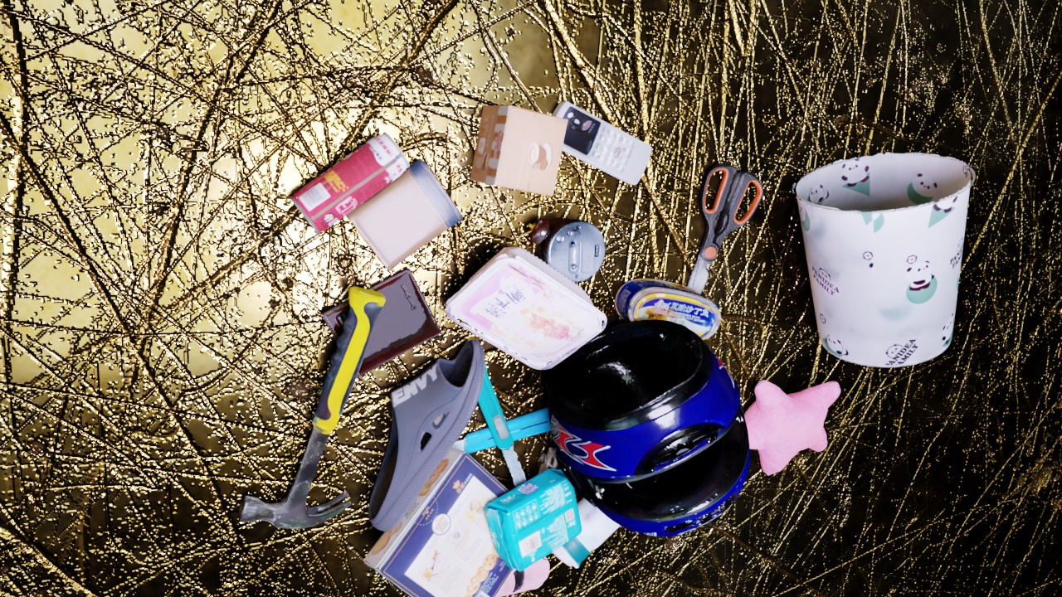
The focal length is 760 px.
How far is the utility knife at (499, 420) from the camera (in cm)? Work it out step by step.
Opposite edges: (483, 380), (522, 482)
True size across the line of sight ≈ 14.7 cm
Apparent size = sqrt((522 - 483)^2 + (482 - 380)^2) = 109 px
Depth = focal length * true size / apparent size = 760 * 14.7 / 109 = 102.5 cm
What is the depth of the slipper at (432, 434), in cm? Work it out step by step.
Opposite edges: (484, 352), (368, 515)
True size across the line of sight ≈ 24.9 cm
Apparent size = sqrt((484 - 368)^2 + (515 - 352)^2) = 200 px
Depth = focal length * true size / apparent size = 760 * 24.9 / 200 = 94.6 cm
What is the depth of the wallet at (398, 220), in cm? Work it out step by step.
Opposite edges: (367, 242), (442, 186)
True size across the line of sight ≈ 11.3 cm
Apparent size = sqrt((442 - 367)^2 + (242 - 186)^2) = 94 px
Depth = focal length * true size / apparent size = 760 * 11.3 / 94 = 91.4 cm
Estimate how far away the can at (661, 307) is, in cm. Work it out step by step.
Opposite edges: (617, 293), (720, 319)
True size across the line of sight ≈ 15.0 cm
Apparent size = sqrt((720 - 617)^2 + (319 - 293)^2) = 106 px
Depth = focal length * true size / apparent size = 760 * 15.0 / 106 = 107.5 cm
